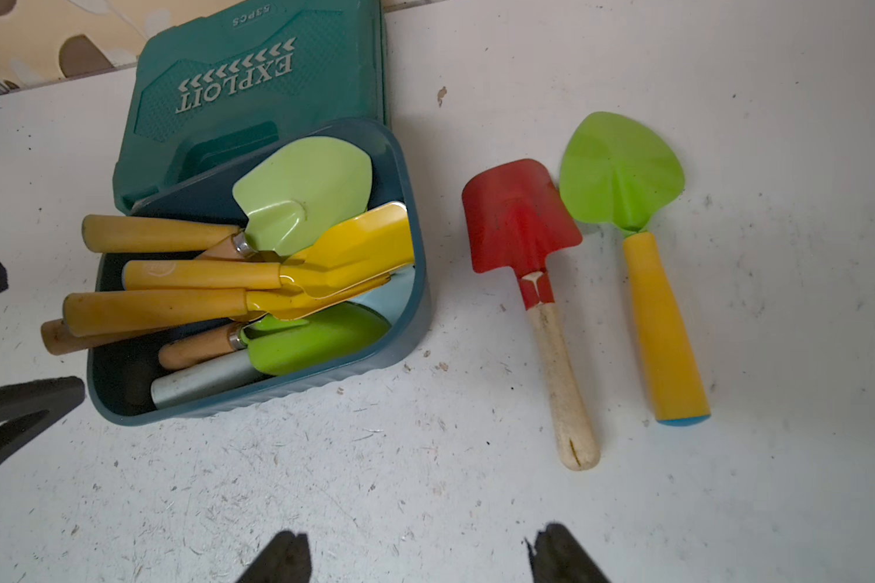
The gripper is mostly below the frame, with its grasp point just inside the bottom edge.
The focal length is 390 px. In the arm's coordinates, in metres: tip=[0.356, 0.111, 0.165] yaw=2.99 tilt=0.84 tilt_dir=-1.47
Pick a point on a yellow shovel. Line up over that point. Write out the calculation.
Yellow shovel: at (365, 246)
Where the gripper would land: (482, 511)
Gap right in the picture ≈ -0.069 m
Gap up in the picture ≈ 0.160 m
Picture right, in the arm's axes = (cos(yaw), sin(yaw)) = (cos(2.99), sin(2.99)) = (-0.989, 0.151)
Picture up, in the arm's axes = (-sin(yaw), cos(yaw)) = (-0.151, -0.989)
Move = gap right × picture right + gap up × picture up = -0.069 × (-0.989, 0.151) + 0.160 × (-0.151, -0.989) = (0.044, -0.169) m
New position = tip + move = (0.356, 0.111) + (0.044, -0.169) = (0.400, -0.058) m
Distance to move = √(0.044² + (-0.169)²) = 0.175 m
Lined up already (within 0.02 m)? 0.175 ≥ 0.02, so no
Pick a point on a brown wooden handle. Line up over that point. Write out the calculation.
Brown wooden handle: at (579, 450)
Where the gripper would land: (482, 511)
Gap right in the picture ≈ 0.056 m
Gap up in the picture ≈ 0.031 m
Picture right, in the arm's axes = (cos(yaw), sin(yaw)) = (cos(2.99), sin(2.99)) = (-0.989, 0.151)
Picture up, in the arm's axes = (-sin(yaw), cos(yaw)) = (-0.151, -0.989)
Move = gap right × picture right + gap up × picture up = 0.056 × (-0.989, 0.151) + 0.031 × (-0.151, -0.989) = (-0.060, -0.022) m
New position = tip + move = (0.356, 0.111) + (-0.060, -0.022) = (0.296, 0.089) m
Distance to move = √((-0.060)² + (-0.022)²) = 0.064 m
Lined up already (within 0.02 m)? 0.064 ≥ 0.02, so no
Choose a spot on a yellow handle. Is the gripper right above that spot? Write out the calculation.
Yellow handle: at (677, 390)
Where the gripper would land: (482, 511)
Gap right in the picture ≈ 0.107 m
Gap up in the picture ≈ 0.059 m
Picture right, in the arm's axes = (cos(yaw), sin(yaw)) = (cos(2.99), sin(2.99)) = (-0.989, 0.151)
Picture up, in the arm's axes = (-sin(yaw), cos(yaw)) = (-0.151, -0.989)
Move = gap right × picture right + gap up × picture up = 0.107 × (-0.989, 0.151) + 0.059 × (-0.151, -0.989) = (-0.115, -0.042) m
New position = tip + move = (0.356, 0.111) + (-0.115, -0.042) = (0.241, 0.069) m
Distance to move = √((-0.115)² + (-0.042)²) = 0.122 m
Lined up (within 0.02 m)? 0.122 ≥ 0.02, so no
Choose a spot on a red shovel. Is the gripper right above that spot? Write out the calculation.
Red shovel: at (517, 217)
Where the gripper would land: (482, 511)
Gap right in the picture ≈ 0.035 m
Gap up in the picture ≈ 0.169 m
Picture right, in the arm's axes = (cos(yaw), sin(yaw)) = (cos(2.99), sin(2.99)) = (-0.989, 0.151)
Picture up, in the arm's axes = (-sin(yaw), cos(yaw)) = (-0.151, -0.989)
Move = gap right × picture right + gap up × picture up = 0.035 × (-0.989, 0.151) + 0.169 × (-0.151, -0.989) = (-0.060, -0.162) m
New position = tip + move = (0.356, 0.111) + (-0.060, -0.162) = (0.296, -0.051) m
Distance to move = √((-0.060)² + (-0.162)²) = 0.173 m
Lined up (within 0.02 m)? 0.173 ≥ 0.02, so no
